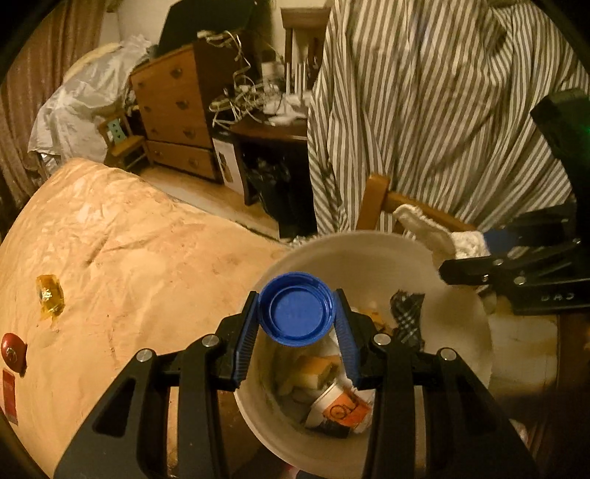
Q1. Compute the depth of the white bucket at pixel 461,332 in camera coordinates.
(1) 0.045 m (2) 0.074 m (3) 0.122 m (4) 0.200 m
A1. 4

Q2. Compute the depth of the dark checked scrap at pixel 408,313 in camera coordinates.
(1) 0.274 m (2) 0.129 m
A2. 1

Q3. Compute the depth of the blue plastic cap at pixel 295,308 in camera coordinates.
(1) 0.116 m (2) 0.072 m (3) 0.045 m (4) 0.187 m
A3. 1

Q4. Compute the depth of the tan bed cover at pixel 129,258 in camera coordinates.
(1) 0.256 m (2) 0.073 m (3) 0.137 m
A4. 1

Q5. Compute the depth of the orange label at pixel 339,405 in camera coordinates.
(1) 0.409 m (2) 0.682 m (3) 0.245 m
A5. 3

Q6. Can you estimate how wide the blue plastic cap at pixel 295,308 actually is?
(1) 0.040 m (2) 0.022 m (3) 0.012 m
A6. 1

